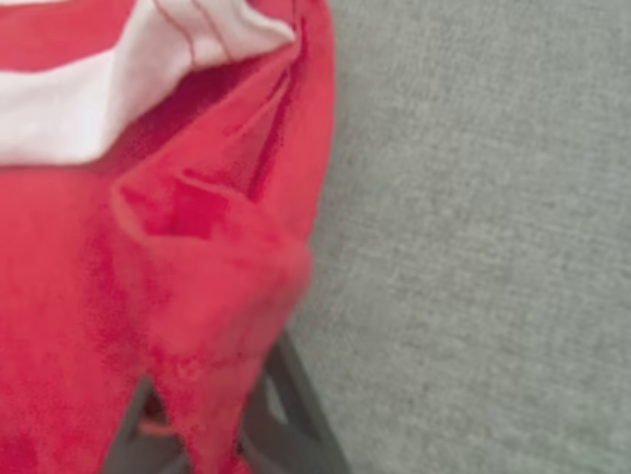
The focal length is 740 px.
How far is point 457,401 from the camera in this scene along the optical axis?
0.13 meters

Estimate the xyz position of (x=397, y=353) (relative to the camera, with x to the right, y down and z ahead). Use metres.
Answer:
(0.014, 0.021, 0.134)

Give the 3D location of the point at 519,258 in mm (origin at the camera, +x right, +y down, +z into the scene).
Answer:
(38, 4, 150)

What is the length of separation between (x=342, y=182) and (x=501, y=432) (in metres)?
0.06

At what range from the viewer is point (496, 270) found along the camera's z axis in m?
0.15

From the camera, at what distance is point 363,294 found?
14.2cm

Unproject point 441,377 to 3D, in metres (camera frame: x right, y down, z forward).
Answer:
(0.021, 0.024, 0.132)

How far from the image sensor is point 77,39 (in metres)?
0.15

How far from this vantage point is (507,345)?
0.14m

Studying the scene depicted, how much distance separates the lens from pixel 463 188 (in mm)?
159

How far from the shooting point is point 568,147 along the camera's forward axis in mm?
159

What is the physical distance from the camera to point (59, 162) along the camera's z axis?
5.66 inches

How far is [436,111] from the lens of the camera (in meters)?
0.17
